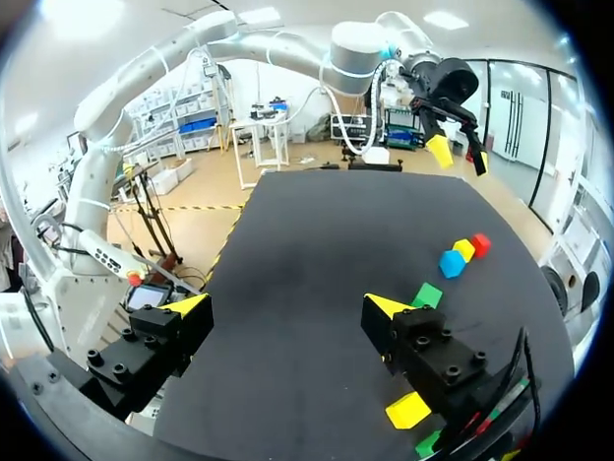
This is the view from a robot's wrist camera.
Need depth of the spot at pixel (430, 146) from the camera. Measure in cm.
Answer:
approx. 21.1 cm
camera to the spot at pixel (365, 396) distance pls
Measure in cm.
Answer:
approx. 15.4 cm
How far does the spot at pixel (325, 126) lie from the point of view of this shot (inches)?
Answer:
approx. 143.8 in
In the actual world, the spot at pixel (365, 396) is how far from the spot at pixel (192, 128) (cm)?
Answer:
approx. 481.2 cm
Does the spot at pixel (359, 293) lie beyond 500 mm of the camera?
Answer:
no
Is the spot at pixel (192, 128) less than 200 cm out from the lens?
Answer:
no
